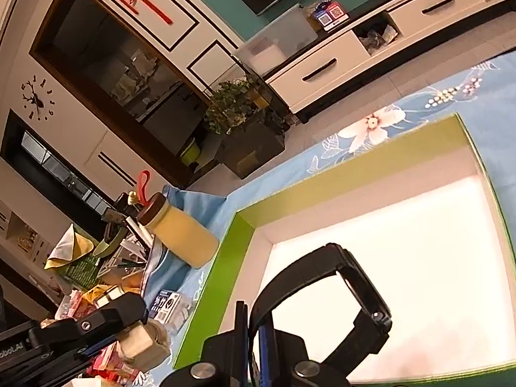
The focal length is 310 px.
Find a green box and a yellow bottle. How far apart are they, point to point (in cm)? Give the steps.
Green box: at (418, 207), depth ~ 26.6 cm
Yellow bottle: at (186, 239), depth ~ 49.8 cm
Gap across the image ~ 27.4 cm
Depth gap = 49.8 - 26.6 = 23.2 cm
Total distance = sqrt(gap across the image**2 + depth gap**2) = sqrt(27.4**2 + 23.2**2) = 35.9 cm
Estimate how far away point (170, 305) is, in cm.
43.8
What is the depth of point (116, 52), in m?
3.343
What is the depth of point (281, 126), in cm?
189.3
